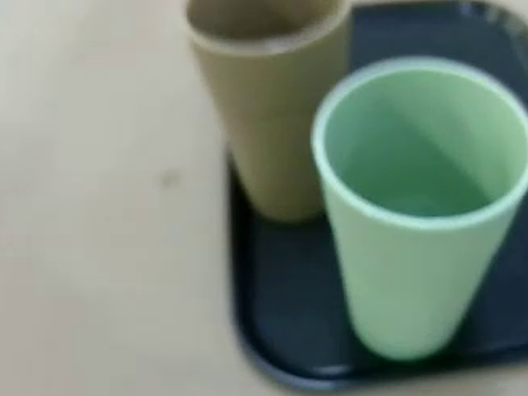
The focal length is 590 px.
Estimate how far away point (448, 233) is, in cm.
20.0
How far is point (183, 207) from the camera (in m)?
0.402
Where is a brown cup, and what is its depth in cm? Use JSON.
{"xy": [270, 80], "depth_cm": 26.5}
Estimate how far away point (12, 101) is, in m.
0.473
